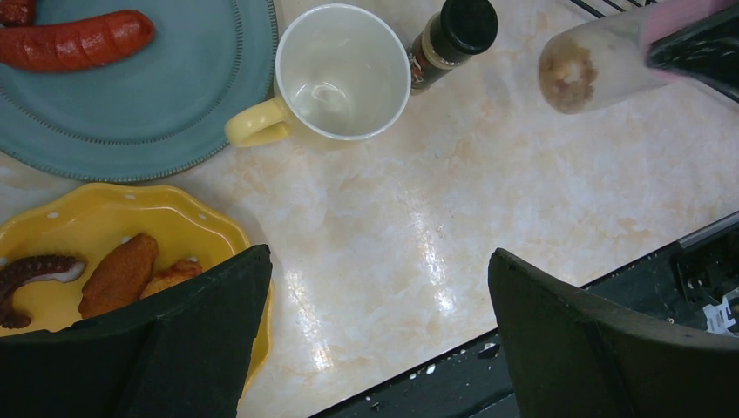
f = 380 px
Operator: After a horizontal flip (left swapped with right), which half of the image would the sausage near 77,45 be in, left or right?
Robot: right
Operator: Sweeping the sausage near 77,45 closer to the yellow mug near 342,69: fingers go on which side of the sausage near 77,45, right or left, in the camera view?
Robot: left
